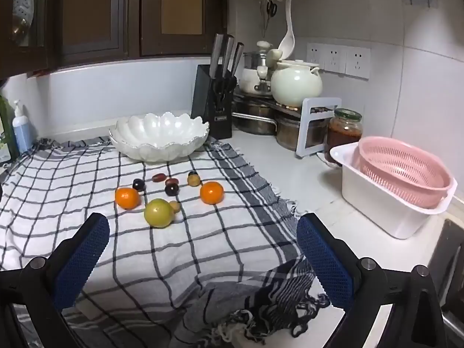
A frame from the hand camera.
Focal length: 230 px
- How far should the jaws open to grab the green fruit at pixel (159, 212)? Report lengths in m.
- about 0.048 meters
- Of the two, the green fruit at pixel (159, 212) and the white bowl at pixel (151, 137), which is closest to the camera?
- the green fruit
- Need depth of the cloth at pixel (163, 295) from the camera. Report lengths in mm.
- about 266 millimeters
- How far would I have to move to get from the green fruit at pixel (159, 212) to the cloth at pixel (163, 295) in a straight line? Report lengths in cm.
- about 13.0 centimeters
